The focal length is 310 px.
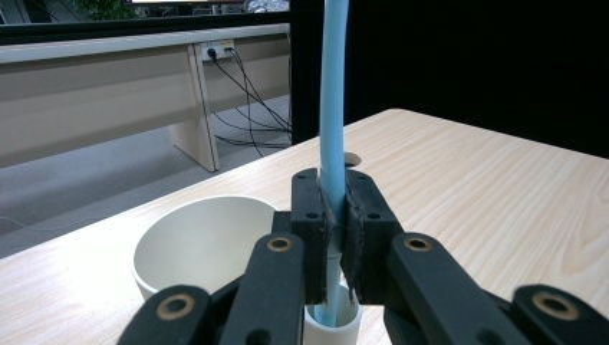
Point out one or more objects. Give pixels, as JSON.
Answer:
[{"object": "light-blue toothbrush handle", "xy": [332, 92]}]

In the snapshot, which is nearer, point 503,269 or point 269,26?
point 503,269

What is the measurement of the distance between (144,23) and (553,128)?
1221 millimetres

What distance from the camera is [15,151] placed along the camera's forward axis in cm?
111.2

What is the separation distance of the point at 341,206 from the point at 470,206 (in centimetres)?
28.9

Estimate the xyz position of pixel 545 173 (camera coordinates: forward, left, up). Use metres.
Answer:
(0.389, -0.303, 0.000)

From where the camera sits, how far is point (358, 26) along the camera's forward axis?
1.297 metres

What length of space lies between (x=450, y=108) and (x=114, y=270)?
45.89 inches

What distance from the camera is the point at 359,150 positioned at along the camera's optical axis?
1.507ft

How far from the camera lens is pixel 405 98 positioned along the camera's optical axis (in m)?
1.256

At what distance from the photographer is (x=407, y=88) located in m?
1.234

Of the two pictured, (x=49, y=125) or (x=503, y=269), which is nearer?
(x=503, y=269)

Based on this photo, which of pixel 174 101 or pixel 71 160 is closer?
pixel 174 101

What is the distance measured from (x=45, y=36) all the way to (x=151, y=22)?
0.801 ft

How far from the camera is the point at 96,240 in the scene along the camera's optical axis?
296mm

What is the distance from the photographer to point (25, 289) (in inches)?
9.68

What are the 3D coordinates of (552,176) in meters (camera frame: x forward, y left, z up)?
(0.382, -0.306, -0.004)

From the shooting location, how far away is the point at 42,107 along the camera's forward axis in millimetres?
1110
